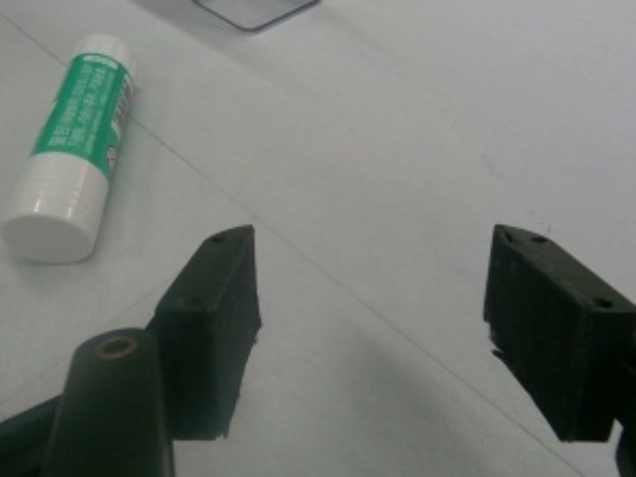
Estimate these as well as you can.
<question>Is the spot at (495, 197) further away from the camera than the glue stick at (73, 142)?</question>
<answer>yes</answer>
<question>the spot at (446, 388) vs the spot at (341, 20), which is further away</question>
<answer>spot at (341, 20)</answer>
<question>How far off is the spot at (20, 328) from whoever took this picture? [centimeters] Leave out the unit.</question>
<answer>14.1</answer>
